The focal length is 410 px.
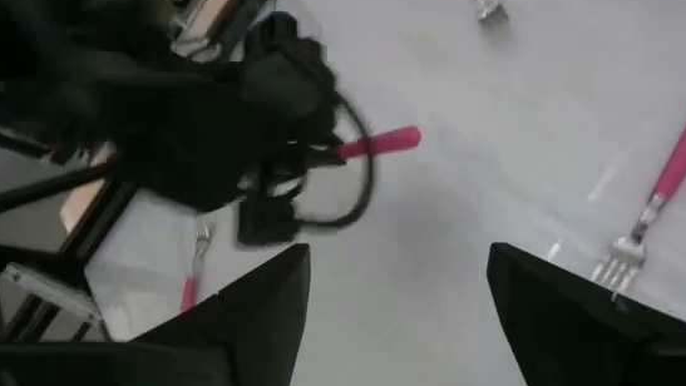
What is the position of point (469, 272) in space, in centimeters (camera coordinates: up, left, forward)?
(-7.2, -11.5, 36.1)

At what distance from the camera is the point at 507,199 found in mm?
363

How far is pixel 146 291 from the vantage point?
58.9 centimetres

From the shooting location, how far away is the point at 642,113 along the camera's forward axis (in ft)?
1.065

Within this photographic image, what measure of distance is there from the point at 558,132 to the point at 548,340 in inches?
12.99

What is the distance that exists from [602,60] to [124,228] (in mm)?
689

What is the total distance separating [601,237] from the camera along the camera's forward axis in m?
0.315

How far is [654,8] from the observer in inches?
13.53

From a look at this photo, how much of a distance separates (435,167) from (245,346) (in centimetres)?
36.8

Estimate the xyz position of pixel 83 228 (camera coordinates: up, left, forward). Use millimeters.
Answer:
(-61, 441, 700)

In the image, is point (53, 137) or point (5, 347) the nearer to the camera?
point (5, 347)

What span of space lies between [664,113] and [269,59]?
0.316 metres

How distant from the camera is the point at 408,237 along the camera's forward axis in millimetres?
403

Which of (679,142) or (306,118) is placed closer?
(306,118)

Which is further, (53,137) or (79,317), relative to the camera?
(79,317)

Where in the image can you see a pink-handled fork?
[383, 144]

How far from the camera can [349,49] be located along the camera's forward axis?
0.523 metres

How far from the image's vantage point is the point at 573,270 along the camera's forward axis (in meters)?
0.319
